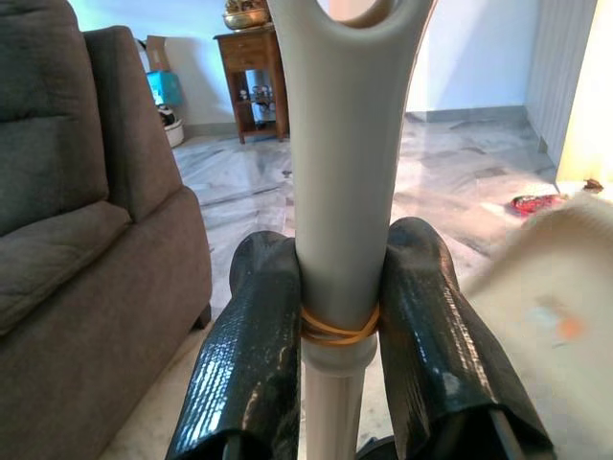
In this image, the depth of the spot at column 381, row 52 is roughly 6.0 cm.
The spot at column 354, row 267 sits 8.1 cm from the camera.
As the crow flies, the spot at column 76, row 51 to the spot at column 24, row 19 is 9.5 cm.
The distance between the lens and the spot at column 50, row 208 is 76.4 cm.
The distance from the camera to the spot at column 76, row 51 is 75.0 cm.
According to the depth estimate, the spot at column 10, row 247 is 71.0 cm from the camera.
